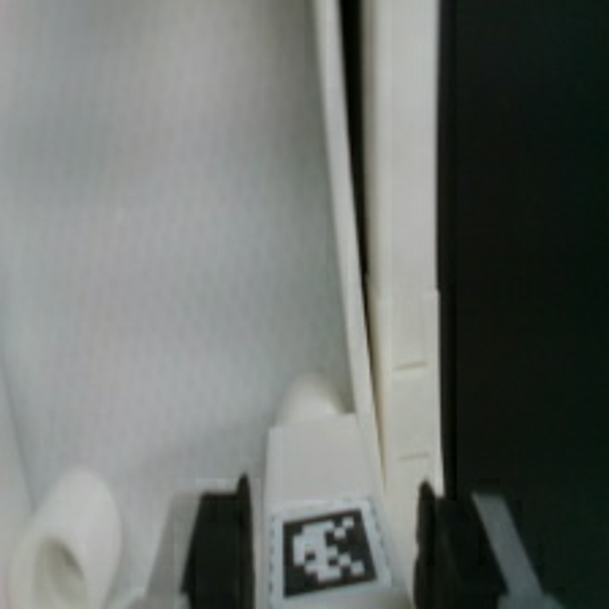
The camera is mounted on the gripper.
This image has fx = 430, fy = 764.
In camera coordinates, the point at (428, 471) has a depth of 0.160 m.
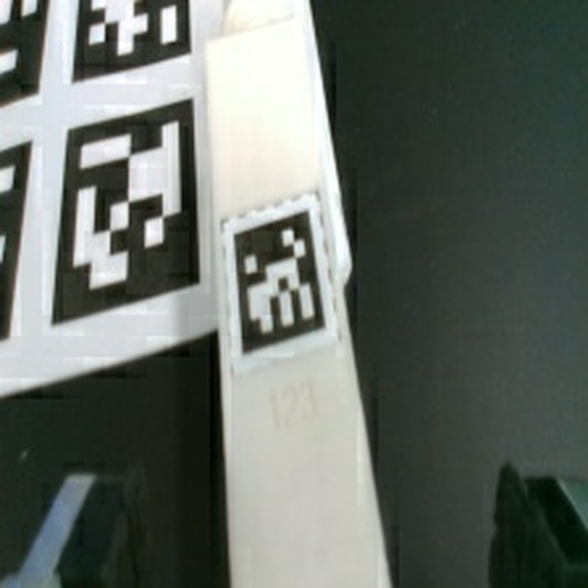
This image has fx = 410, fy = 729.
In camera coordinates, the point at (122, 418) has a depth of 0.127 m.
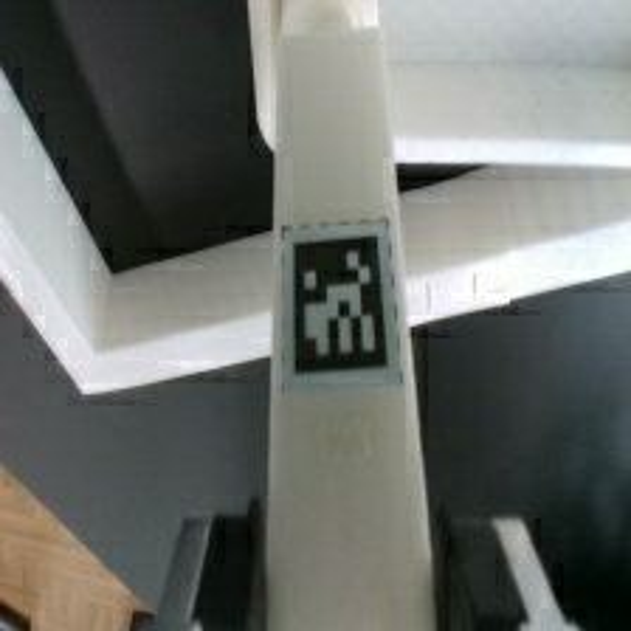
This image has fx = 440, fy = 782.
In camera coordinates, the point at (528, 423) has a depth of 0.315 m.
